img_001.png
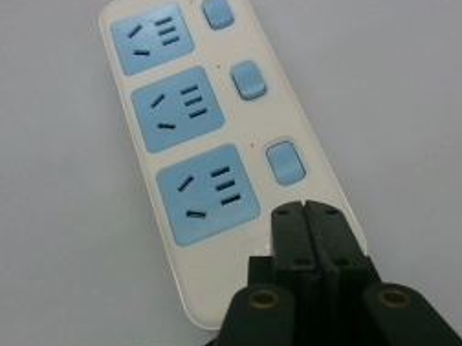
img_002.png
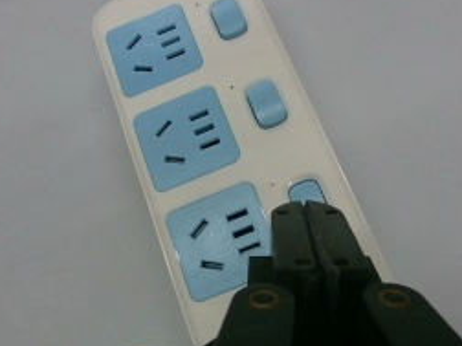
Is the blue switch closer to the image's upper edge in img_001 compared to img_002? no
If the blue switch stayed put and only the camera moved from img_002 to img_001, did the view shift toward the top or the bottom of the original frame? the top
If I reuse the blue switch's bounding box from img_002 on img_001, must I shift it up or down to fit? down
